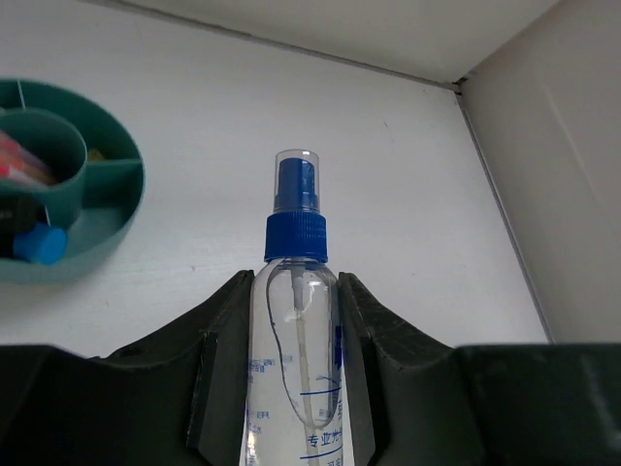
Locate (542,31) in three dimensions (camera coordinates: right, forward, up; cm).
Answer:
(46.1, 75.4, 41.5)

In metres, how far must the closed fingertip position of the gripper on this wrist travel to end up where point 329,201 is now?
0.400

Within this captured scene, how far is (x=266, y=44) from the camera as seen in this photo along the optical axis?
1.898 ft

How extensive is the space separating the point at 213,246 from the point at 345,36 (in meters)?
0.440

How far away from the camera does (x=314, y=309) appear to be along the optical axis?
0.396ft

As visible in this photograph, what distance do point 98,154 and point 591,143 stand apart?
2.652 feet

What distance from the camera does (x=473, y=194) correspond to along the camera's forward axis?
754 mm

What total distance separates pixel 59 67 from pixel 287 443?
0.457 meters

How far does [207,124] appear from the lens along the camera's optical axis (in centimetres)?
47.4

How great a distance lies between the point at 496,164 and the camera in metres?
0.857

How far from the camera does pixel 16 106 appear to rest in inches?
11.53

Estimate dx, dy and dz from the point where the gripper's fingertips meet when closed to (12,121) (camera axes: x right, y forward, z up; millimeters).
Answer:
(-199, 107, 96)

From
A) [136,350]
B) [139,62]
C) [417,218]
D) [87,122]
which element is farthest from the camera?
[417,218]

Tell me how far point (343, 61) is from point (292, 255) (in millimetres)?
632

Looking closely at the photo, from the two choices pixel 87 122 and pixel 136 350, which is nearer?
pixel 136 350

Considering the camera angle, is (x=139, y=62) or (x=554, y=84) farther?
(x=554, y=84)

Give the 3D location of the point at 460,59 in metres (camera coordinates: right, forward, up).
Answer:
(0.305, 0.782, 0.371)

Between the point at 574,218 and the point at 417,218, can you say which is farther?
the point at 574,218

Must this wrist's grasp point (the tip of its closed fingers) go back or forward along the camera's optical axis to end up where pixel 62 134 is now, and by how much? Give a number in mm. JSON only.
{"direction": "forward", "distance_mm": 126}

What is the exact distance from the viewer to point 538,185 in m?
0.786

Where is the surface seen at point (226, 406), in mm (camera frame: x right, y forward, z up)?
(-21, 93, -41)

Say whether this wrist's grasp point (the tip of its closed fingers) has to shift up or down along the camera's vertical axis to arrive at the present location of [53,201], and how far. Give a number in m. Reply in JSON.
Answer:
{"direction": "up", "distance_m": 0.042}

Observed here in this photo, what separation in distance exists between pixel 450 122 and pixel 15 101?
738mm

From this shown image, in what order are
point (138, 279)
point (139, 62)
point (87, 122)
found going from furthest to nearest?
point (139, 62)
point (138, 279)
point (87, 122)

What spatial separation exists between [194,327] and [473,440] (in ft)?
0.226

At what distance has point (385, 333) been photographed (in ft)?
0.280

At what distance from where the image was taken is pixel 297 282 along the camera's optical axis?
0.123m
